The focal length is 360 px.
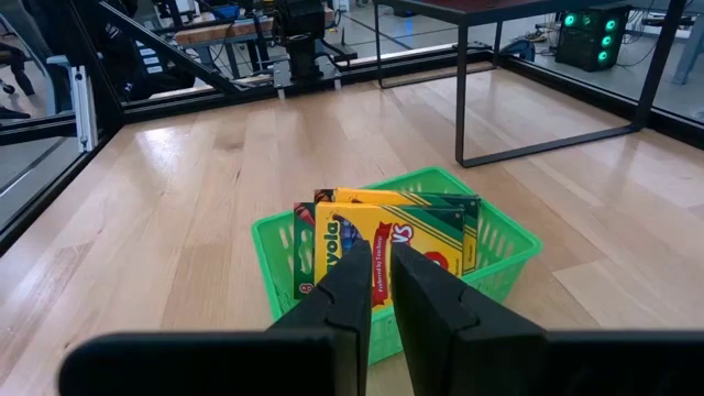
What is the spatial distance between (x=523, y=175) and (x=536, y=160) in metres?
0.039

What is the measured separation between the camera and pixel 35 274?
322mm

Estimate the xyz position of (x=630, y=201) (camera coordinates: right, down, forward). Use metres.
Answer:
(0.246, 0.004, 0.311)

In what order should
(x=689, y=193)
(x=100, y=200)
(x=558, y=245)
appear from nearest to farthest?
(x=558, y=245) → (x=689, y=193) → (x=100, y=200)

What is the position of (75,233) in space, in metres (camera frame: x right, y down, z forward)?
(-0.287, 0.038, 0.370)

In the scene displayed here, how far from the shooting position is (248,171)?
44.2cm

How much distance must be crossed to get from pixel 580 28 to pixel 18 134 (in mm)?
3620

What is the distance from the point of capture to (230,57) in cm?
287.6

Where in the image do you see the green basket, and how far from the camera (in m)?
(385, 337), 0.202 m

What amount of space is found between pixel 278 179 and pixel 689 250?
0.370m

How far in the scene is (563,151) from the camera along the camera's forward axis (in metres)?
0.395

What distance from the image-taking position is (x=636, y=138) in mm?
398

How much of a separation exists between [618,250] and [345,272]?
0.903 feet

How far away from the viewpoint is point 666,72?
276.5cm

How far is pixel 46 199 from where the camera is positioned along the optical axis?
43.8cm

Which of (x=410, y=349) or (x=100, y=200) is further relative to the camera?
(x=100, y=200)

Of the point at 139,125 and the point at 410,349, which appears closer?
the point at 410,349

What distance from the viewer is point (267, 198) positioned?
0.383 m
